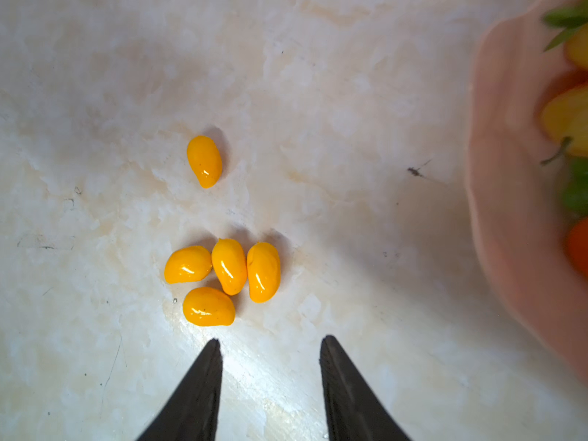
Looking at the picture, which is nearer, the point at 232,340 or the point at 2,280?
the point at 232,340

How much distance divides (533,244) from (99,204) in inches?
13.02

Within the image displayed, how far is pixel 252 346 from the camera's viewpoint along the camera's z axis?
18.8cm

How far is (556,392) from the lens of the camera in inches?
6.53

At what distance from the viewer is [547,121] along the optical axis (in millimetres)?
150

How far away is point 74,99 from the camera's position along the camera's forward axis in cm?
23.6

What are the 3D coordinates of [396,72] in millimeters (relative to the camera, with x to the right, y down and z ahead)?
(80, -109, 199)

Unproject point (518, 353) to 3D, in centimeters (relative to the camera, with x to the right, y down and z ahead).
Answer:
(13.9, 7.7, 17.0)

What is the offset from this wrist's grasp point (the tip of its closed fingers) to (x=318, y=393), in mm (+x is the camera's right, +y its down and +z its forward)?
(24, 65, 83)

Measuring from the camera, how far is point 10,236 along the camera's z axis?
0.745ft

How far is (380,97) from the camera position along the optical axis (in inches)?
7.82

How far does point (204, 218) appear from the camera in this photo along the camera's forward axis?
0.670 ft

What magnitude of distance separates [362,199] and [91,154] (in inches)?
10.14

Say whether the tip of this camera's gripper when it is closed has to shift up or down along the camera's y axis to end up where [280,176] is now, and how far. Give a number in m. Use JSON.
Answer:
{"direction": "up", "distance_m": 0.082}

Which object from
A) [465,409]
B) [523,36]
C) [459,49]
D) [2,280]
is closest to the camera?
[523,36]

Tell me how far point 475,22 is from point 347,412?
258mm

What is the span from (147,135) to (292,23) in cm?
16.3

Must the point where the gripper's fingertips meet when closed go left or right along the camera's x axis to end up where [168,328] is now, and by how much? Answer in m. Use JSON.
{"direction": "left", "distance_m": 0.095}

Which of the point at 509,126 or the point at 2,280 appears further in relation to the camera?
the point at 2,280

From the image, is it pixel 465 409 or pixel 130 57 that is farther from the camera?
pixel 130 57

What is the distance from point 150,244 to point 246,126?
0.128 m

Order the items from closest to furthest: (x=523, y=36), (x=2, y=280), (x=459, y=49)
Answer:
1. (x=523, y=36)
2. (x=459, y=49)
3. (x=2, y=280)

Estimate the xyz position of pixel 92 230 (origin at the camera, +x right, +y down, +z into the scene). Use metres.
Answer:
(-0.190, 0.009, 0.216)

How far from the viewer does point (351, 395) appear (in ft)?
0.234

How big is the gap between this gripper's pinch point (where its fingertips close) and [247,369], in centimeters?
11.0

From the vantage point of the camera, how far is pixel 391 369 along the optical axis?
176mm

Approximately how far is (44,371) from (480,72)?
1.237 ft
